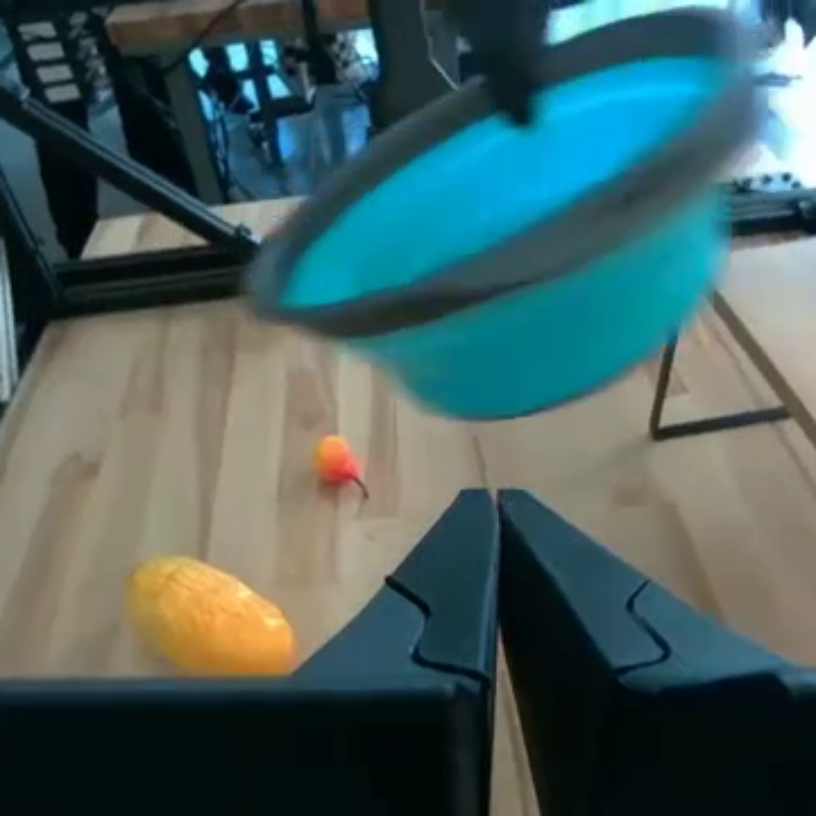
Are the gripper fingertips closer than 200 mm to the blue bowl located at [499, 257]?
Yes
